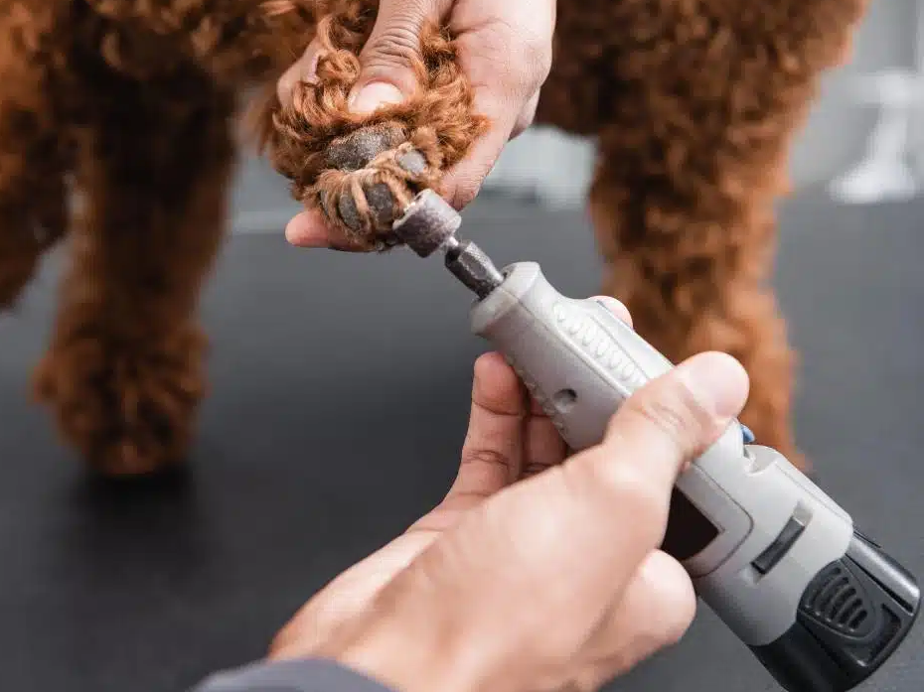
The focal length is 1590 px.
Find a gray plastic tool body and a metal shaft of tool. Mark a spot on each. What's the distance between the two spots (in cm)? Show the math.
Gray plastic tool body: pixel (714, 484), depth ~ 41.5 cm
Metal shaft of tool: pixel (442, 236), depth ~ 40.9 cm
Offset across the image ~ 9.6 cm
Depth offset = 41.5 - 40.9 = 0.6 cm
Distance = sqrt(offset across the image**2 + depth offset**2) = sqrt(9.6**2 + 0.6**2) = 9.6 cm
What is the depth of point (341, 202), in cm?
41.8
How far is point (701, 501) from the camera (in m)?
0.42
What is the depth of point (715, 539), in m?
0.42
